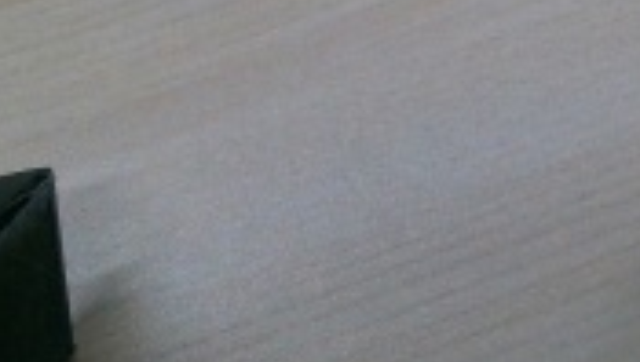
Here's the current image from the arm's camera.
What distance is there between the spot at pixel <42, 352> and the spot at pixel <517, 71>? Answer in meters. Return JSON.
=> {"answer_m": 0.077}
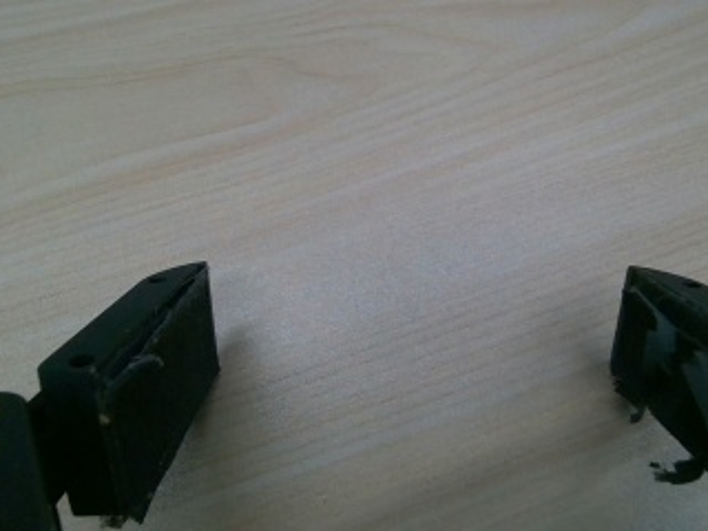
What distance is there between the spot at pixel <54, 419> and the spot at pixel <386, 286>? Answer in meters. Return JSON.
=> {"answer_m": 0.071}
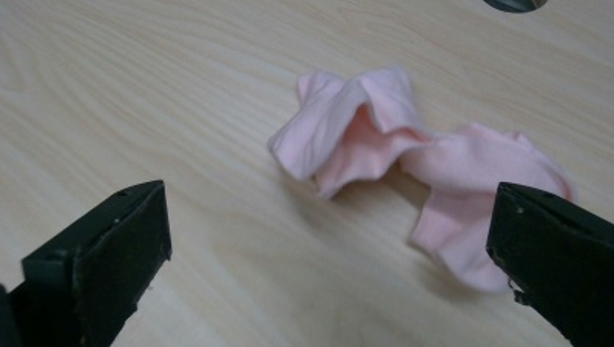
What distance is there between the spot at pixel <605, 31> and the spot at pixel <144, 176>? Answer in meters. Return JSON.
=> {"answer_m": 0.321}
